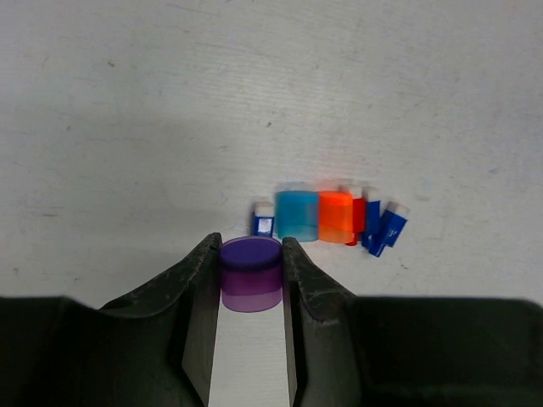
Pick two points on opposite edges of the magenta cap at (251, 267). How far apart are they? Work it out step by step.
True span ~ 2.9 cm
Endpoints: (251, 236), (251, 311)
Span in pixels = 311 - 236 = 75 px
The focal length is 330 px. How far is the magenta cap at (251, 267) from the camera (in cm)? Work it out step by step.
Distance = focal length * true span / span in pixels = 330 * 2.9 / 75 = 12.8 cm
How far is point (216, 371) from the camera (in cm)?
10.2
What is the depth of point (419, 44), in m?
0.212
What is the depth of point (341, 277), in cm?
24.3
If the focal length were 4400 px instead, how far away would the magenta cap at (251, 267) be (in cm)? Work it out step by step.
Distance = focal length * true span / span in pixels = 4400 * 2.9 / 75 = 170.1 cm
